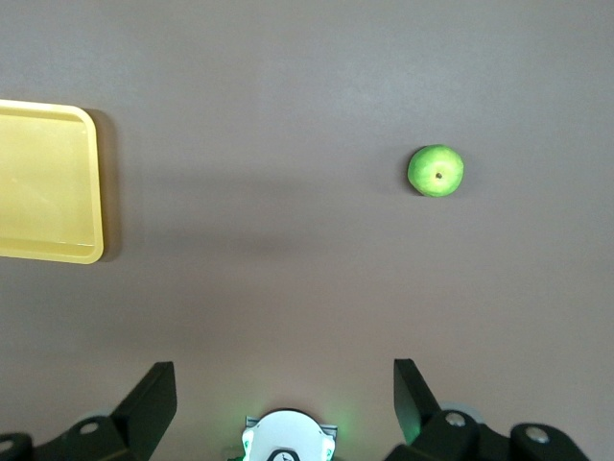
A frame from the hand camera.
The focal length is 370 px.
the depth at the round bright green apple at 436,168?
54.0 cm.
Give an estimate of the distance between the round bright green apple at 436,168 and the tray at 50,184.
63.9 cm.
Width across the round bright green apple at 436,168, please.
7.8 cm.
